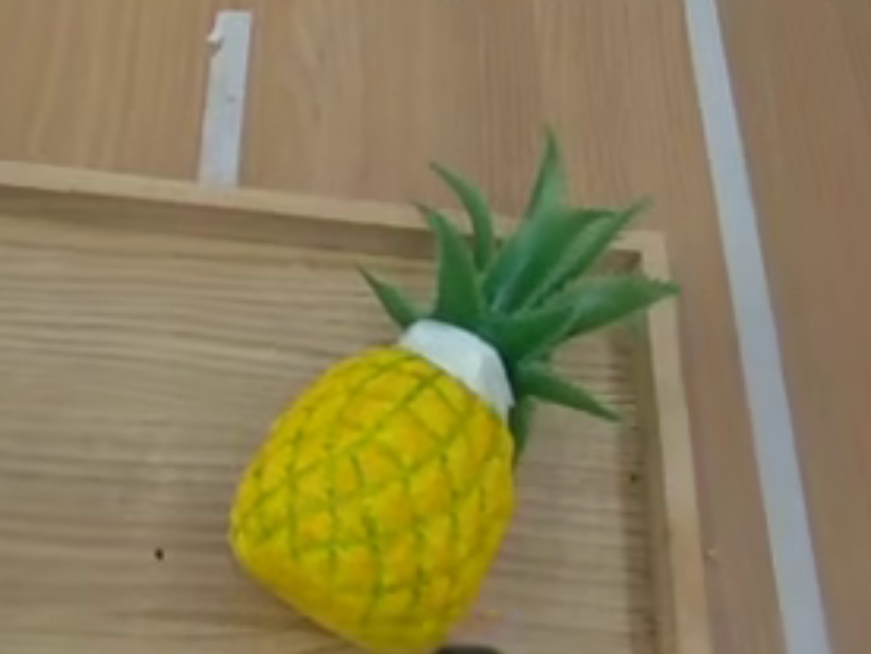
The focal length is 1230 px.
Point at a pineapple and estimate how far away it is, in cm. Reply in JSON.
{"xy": [373, 507], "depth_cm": 25.8}
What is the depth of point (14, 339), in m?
0.335
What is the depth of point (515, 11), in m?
0.423
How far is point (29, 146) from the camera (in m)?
0.379
